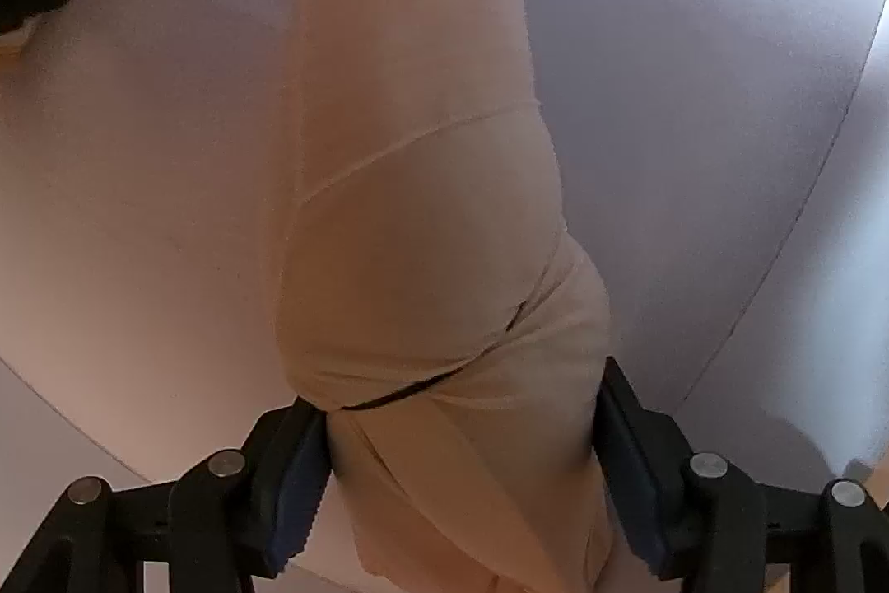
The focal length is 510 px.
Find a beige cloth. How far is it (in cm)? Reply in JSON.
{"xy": [428, 252], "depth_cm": 7.8}
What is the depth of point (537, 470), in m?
0.09
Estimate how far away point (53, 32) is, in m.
0.12
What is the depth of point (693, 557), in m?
0.06
